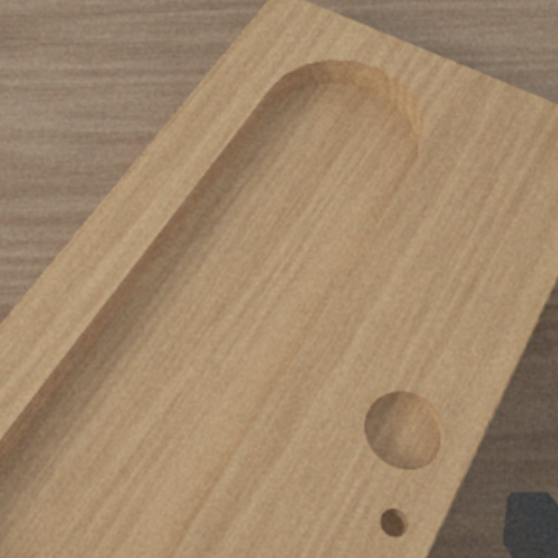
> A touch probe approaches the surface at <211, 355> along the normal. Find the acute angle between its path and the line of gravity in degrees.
0
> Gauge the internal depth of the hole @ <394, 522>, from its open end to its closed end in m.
0.005
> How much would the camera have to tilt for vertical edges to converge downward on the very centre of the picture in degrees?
28
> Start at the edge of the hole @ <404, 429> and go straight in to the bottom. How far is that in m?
0.004
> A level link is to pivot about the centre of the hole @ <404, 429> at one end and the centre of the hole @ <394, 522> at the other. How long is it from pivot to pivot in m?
0.020
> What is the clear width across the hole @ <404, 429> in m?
0.017
